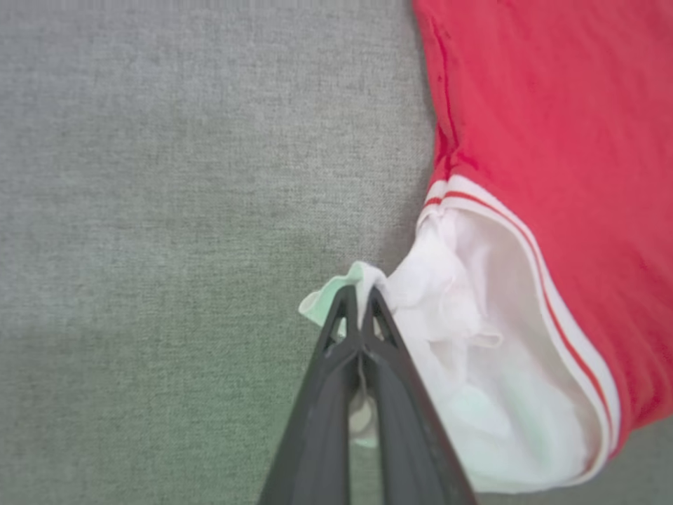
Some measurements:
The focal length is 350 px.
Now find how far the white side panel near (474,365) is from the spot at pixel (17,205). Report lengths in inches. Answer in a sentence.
Taking depth into account, the spot at pixel (17,205) and the white side panel near (474,365) are 6.9 in apart.
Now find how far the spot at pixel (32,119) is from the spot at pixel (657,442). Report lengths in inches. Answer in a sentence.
Taking depth into account, the spot at pixel (657,442) and the spot at pixel (32,119) are 12.1 in apart.
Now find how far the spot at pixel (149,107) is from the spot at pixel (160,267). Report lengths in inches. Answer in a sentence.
Taking depth into account, the spot at pixel (160,267) and the spot at pixel (149,107) are 2.5 in apart.
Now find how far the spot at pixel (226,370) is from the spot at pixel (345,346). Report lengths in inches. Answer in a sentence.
Taking depth into account, the spot at pixel (345,346) and the spot at pixel (226,370) are 3.0 in apart.
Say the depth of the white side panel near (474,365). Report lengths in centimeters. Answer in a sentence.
The white side panel near (474,365) has a depth from the camera of 11.8 cm.
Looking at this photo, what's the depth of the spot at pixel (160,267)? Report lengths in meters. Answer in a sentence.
The range from the camera to the spot at pixel (160,267) is 0.132 m.
